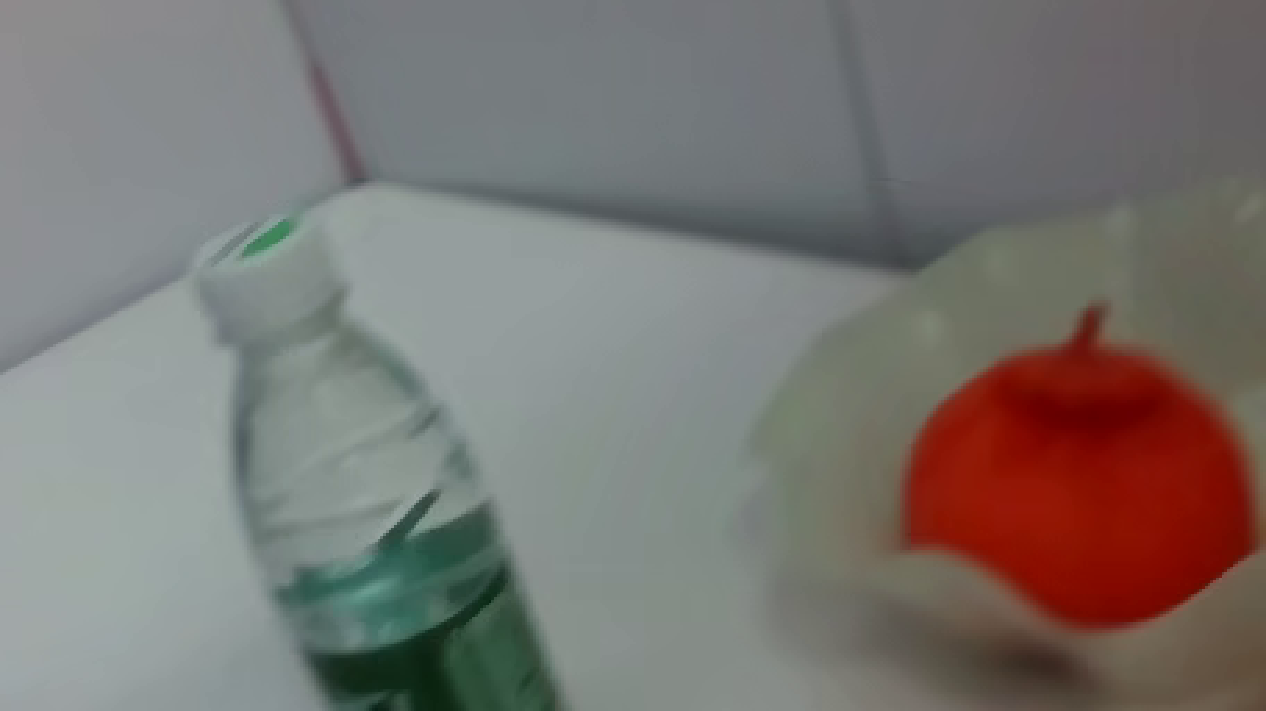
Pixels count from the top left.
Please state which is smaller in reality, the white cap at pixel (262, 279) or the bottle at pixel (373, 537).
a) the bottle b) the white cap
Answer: b
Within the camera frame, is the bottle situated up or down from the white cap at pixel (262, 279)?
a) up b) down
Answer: b
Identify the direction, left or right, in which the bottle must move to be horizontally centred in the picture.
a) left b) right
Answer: b
